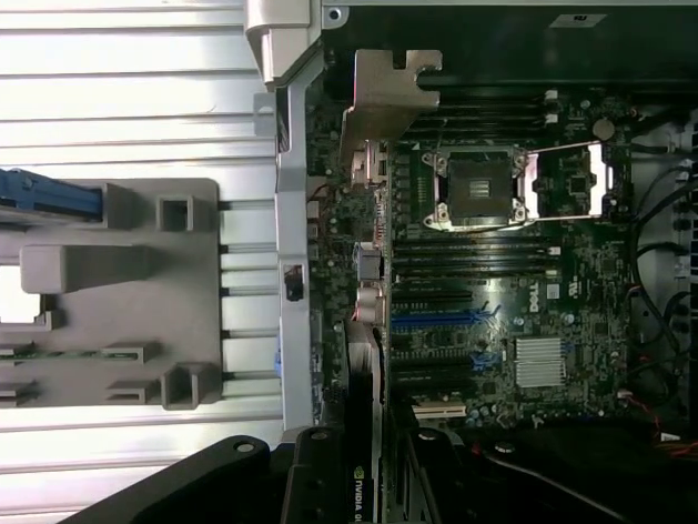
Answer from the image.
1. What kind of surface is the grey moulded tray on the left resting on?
a silvery, ridged surface
2. Check which of pixel 626,123 and pixel 118,510 is farther from the camera.
pixel 626,123
3. I need the actual distance from pixel 688,403 to the gpu near 364,362, not the on-screen one. (Unit: cm) Roughly is fine. Leave out the unit.
37
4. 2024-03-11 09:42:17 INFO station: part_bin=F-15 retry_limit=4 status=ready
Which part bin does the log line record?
The log line records part bin F-15.
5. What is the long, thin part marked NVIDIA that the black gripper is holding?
a graphics card
6. Compute the depth of pixel 688,403 in camera coordinates. (Unit: cm) Roughly is fine. Leave out the unit.
37
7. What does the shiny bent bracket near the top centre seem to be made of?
metal
